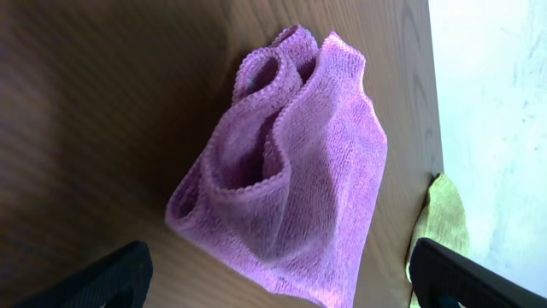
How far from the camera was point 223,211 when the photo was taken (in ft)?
0.302

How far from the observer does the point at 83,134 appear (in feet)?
0.302

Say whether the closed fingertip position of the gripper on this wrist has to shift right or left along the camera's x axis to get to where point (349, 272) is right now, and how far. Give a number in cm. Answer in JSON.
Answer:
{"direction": "right", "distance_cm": 4.6}

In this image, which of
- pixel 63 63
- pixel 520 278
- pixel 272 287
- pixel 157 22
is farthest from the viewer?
pixel 520 278

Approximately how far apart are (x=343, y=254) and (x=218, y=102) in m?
0.111

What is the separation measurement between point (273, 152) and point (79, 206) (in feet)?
0.227

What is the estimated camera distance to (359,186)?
175 millimetres

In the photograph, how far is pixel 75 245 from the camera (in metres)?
0.095

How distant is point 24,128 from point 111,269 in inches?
1.91

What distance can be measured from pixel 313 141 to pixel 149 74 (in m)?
0.076

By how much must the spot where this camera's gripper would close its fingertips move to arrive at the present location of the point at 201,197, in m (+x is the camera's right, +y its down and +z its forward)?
(-0.028, -0.017, 0.014)

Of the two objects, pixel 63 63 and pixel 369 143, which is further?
pixel 369 143

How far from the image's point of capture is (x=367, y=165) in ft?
0.593

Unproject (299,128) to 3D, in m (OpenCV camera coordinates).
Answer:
(0.010, -0.011, 0.119)

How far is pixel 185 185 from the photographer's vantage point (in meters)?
0.119

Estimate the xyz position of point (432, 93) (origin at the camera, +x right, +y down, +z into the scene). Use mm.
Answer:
(271, -106, 478)

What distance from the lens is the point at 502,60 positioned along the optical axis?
44.0cm

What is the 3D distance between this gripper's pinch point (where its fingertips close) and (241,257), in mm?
47

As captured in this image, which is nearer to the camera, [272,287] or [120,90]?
[120,90]

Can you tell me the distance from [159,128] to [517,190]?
2.776 ft

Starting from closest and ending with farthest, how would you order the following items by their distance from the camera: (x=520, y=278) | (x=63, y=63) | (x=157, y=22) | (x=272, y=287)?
(x=63, y=63)
(x=157, y=22)
(x=272, y=287)
(x=520, y=278)

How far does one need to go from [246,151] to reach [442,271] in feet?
0.234

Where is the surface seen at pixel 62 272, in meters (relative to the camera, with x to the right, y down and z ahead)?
(-0.072, 0.040, 0.093)

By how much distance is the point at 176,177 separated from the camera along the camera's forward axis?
12.1 cm

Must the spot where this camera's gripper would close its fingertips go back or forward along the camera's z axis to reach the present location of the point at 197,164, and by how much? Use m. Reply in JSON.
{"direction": "forward", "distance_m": 0.029}

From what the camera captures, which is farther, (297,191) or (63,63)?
(297,191)

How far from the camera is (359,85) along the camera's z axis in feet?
0.546
